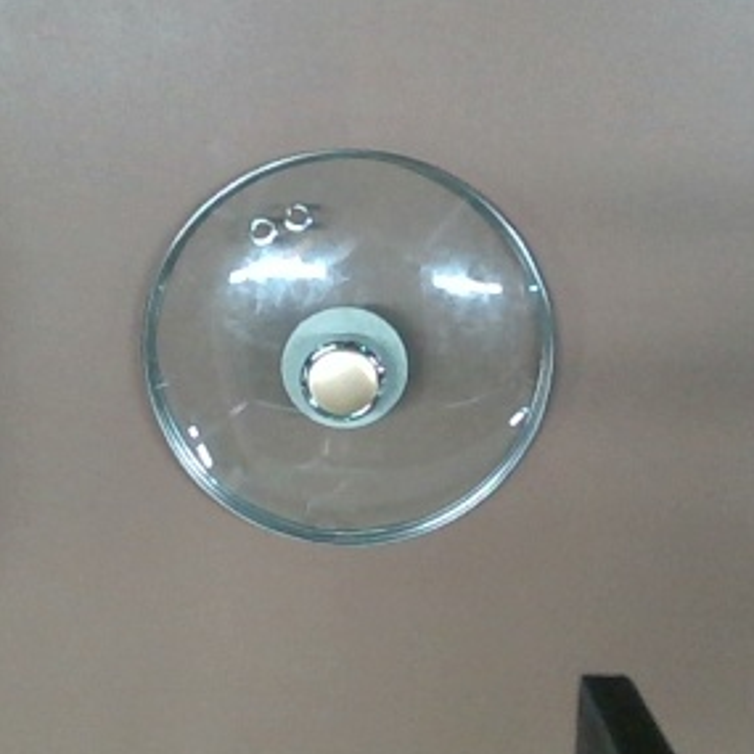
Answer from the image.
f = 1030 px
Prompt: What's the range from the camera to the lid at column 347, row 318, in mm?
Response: Its depth is about 571 mm.

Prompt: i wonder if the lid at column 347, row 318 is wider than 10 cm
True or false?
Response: True

